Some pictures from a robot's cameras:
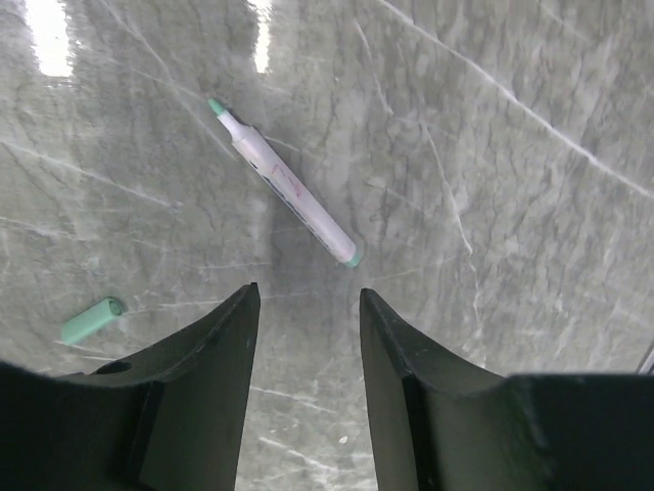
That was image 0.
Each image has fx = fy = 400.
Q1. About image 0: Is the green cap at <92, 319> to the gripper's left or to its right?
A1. left

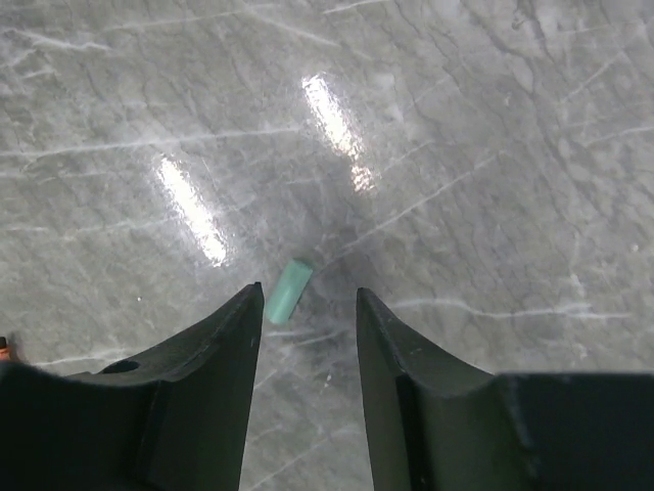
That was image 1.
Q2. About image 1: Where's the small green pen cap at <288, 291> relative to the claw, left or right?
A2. left

